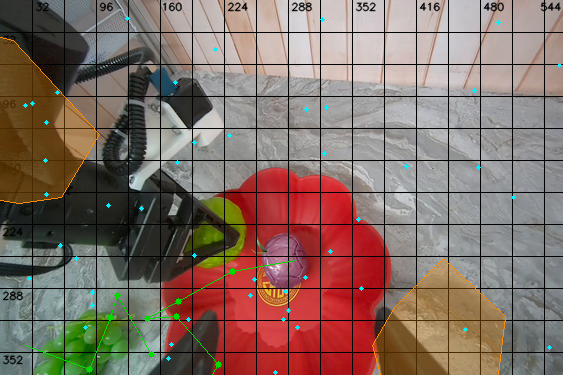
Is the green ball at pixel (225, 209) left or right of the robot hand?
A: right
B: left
B

